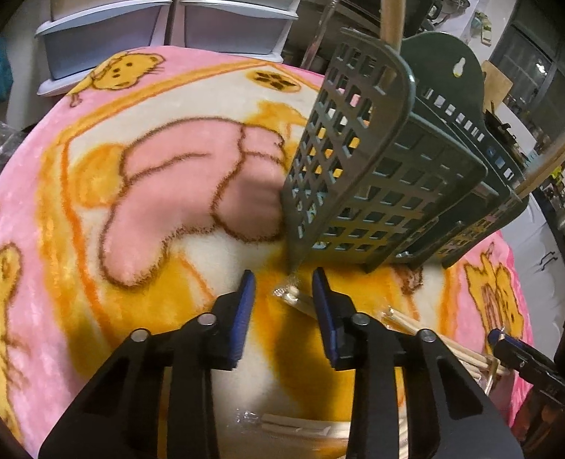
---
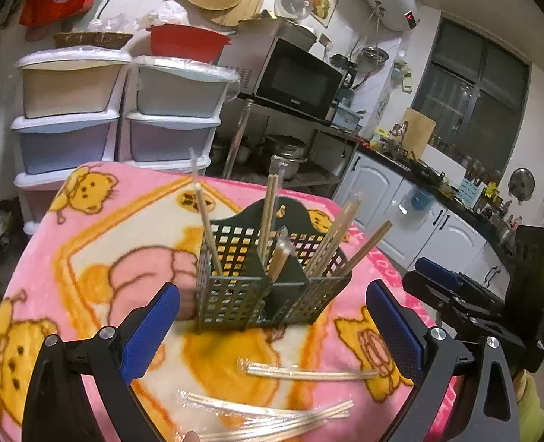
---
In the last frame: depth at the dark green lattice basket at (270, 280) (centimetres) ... 22.5
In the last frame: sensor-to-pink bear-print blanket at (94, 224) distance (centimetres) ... 31.6
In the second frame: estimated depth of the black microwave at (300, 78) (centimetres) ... 79.2
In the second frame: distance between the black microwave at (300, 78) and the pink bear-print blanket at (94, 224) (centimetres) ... 86.0
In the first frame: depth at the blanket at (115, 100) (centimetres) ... 17.6
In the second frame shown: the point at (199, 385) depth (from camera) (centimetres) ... 19.3
